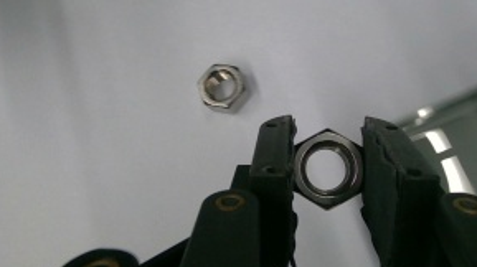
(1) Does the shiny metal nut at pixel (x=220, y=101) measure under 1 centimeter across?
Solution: no
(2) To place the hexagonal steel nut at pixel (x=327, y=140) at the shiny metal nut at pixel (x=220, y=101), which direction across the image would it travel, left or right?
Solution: left
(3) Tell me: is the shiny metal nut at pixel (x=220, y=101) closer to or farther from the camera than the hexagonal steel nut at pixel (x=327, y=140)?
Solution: farther
